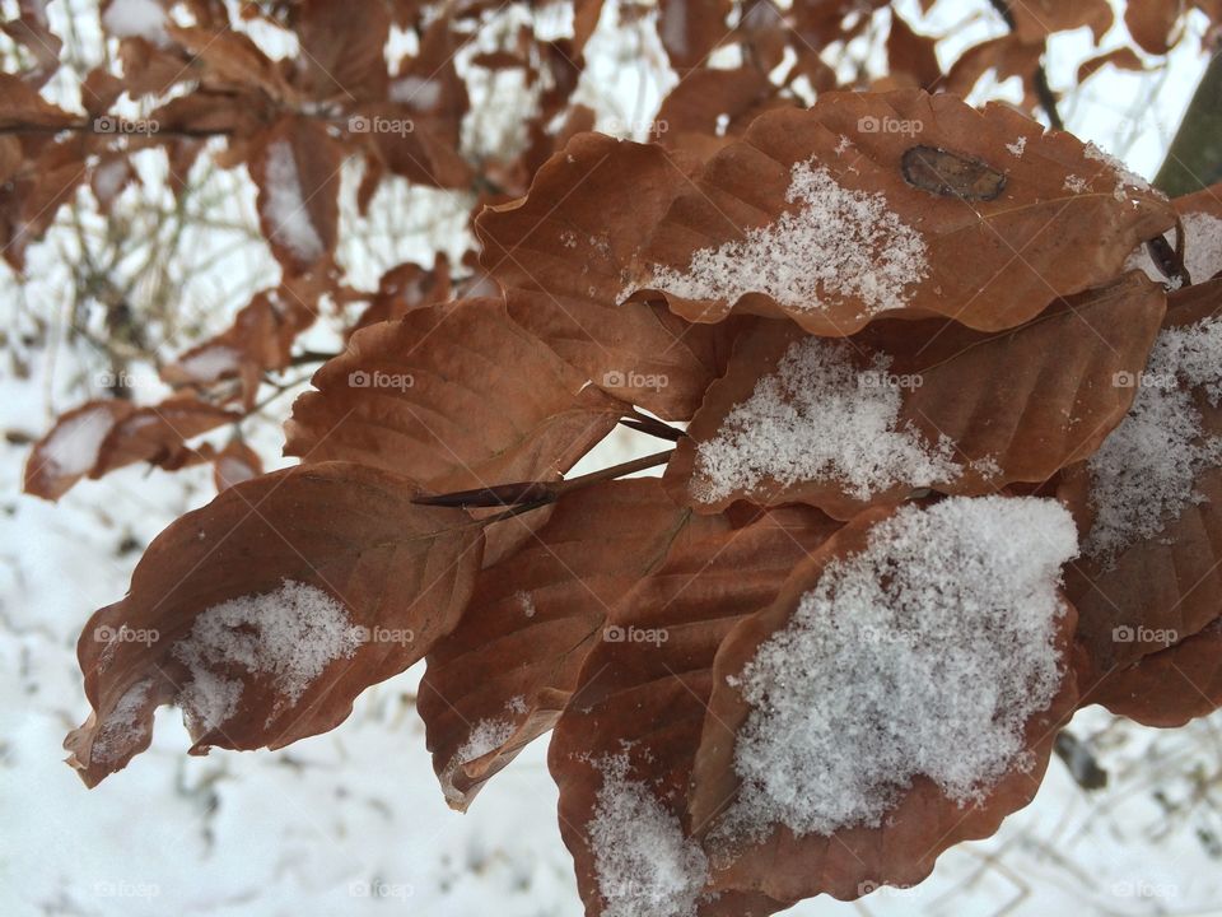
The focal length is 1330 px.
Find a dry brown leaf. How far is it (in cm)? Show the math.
Location: (890, 218)
Endpoints: (579, 254), (1170, 208)
Apparent span = √((1170 - 579)² + (254 - 208)²) = 593 px
Actual span ≈ 6.2 cm
Depth = focal length × actual span / apparent span = 1330 × 6.2 / 593 = 13.9 cm
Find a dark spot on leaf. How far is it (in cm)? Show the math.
Location: (951, 173)
Endpoints: (901, 161), (1004, 187)
Apparent span = √((1004 - 901)² + (187 - 161)²) = 106 px
Actual span ≈ 1.1 cm
Depth = focal length × actual span / apparent span = 1330 × 1.1 / 106 = 13.8 cm
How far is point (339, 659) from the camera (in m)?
0.15
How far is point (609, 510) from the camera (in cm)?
16.0
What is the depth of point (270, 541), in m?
0.15
